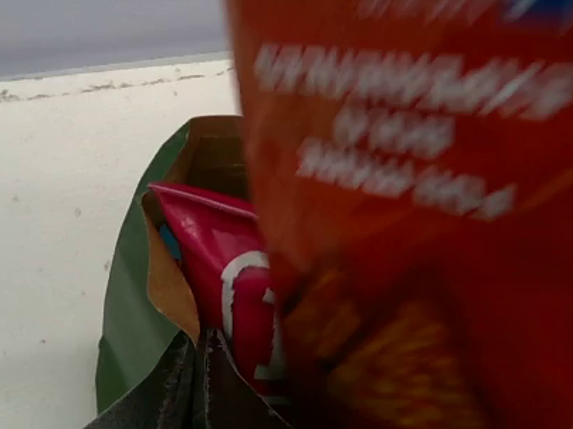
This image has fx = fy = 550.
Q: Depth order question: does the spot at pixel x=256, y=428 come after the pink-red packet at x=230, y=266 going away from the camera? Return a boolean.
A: False
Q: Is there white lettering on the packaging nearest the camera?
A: Yes, it has blurry white lettering on it.
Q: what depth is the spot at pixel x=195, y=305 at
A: 13.0cm
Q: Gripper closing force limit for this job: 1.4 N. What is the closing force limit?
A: 1.4 N.
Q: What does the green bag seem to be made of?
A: Paper, by the look of it.
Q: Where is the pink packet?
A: The pink packet is inside the green bag with the brown interior.
